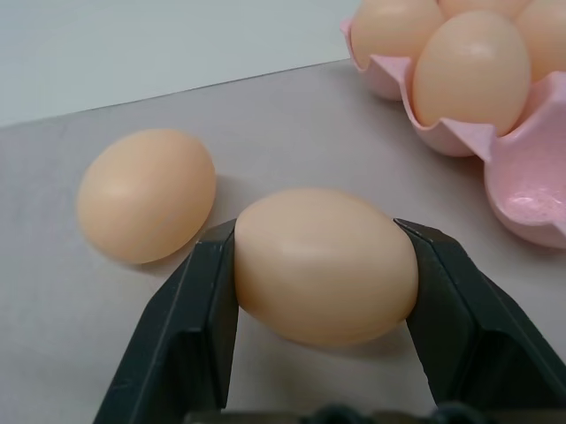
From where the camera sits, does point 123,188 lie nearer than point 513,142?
Yes.
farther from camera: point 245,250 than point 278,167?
No.
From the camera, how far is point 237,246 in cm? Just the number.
8.6
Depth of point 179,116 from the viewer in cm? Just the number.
16.8
